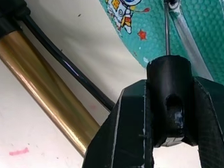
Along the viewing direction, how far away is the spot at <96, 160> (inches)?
The spot at <96, 160> has a depth from the camera of 2.6 in.
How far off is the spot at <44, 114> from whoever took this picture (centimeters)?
The camera is separated from the spot at <44, 114> by 26.1 cm.
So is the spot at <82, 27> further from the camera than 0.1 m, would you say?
yep
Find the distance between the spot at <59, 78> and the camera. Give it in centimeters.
The distance from the camera to the spot at <59, 78> is 23.3 cm.
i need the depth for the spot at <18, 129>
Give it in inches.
Seen from the camera, the spot at <18, 129> lies at a depth of 10.6 in.
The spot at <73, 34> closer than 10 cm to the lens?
nope
